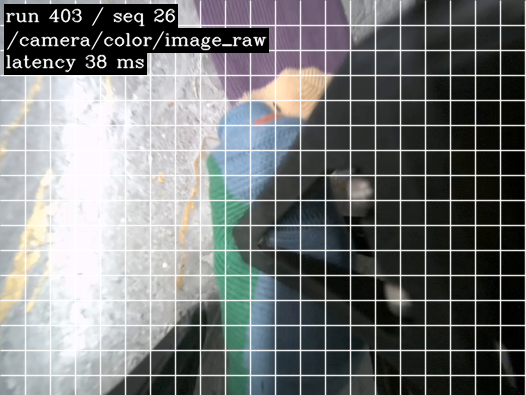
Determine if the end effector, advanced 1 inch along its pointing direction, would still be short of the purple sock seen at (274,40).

yes

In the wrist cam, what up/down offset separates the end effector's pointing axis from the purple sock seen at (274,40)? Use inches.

4.0 inches up

